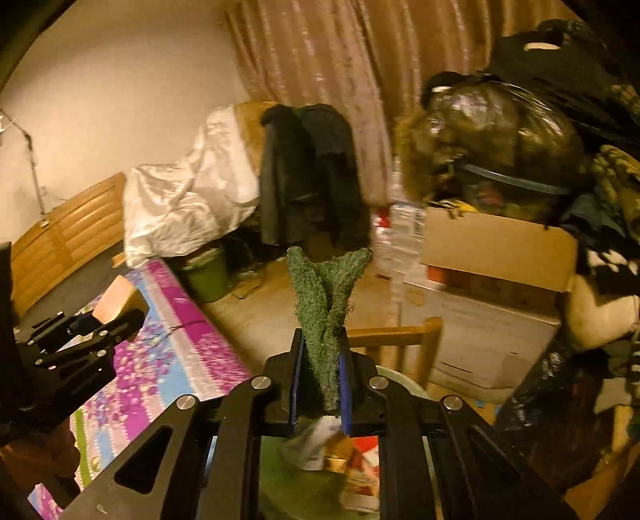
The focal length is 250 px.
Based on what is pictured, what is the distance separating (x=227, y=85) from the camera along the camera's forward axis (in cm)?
159.7

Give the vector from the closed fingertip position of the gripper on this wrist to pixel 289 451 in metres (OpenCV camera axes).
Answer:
(-0.049, 0.244, 0.181)

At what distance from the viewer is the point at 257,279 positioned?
1589 millimetres

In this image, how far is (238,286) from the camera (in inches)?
60.79

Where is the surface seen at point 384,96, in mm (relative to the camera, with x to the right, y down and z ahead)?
(305, -828, 907)

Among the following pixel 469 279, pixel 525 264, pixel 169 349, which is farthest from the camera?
pixel 469 279

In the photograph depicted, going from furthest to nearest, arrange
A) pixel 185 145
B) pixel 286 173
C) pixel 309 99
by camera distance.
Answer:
pixel 185 145, pixel 309 99, pixel 286 173

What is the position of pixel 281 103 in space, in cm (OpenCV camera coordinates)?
(-27.4, -120.6, 142.7)

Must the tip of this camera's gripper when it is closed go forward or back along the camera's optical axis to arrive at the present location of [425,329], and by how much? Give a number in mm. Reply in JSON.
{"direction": "forward", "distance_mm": 255}

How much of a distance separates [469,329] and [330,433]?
47.3 cm

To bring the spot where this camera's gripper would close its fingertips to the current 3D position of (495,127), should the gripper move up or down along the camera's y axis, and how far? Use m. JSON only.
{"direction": "up", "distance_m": 0.283}

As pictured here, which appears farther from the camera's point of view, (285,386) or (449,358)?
(449,358)

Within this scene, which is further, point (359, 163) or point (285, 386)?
point (359, 163)

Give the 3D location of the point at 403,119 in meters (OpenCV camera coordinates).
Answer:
(0.307, -0.563, 0.736)

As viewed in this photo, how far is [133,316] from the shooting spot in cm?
15.5

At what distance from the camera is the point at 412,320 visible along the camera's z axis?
703 mm

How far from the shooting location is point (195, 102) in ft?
4.964

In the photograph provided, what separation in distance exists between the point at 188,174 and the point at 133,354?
52.32 inches

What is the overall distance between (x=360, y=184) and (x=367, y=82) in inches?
20.43

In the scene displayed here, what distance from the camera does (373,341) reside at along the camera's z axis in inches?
16.05

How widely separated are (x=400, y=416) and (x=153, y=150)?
2.208m

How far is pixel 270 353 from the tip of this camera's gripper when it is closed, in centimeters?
101.4

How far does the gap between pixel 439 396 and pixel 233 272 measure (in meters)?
1.373

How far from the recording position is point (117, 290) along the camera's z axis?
156 millimetres

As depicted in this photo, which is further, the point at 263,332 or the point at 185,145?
the point at 185,145

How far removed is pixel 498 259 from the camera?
0.403 meters

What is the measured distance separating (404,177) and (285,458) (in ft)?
2.756
